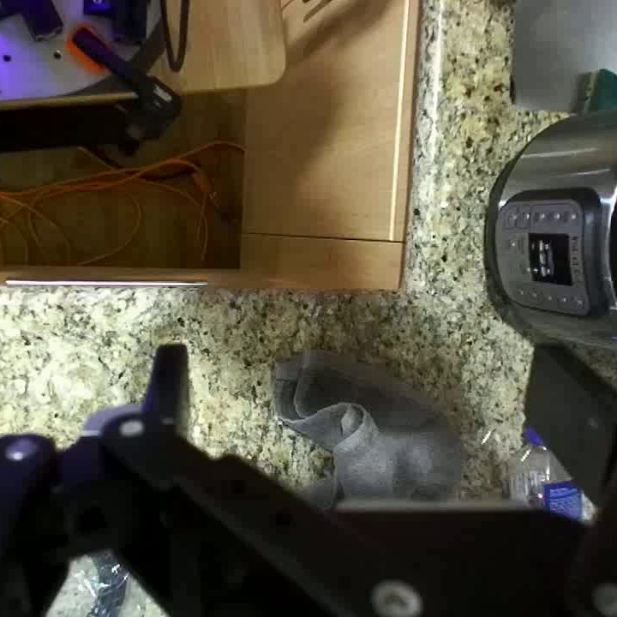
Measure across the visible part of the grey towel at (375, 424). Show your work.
True size ≈ 15.8 cm
Opposite edges: (296, 431), (447, 419)
Size in pixels = √((447 - 296)² + (431 - 419)²) = 151 px
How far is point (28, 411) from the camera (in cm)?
55.4
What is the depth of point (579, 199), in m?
0.520
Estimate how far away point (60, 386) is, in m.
0.560
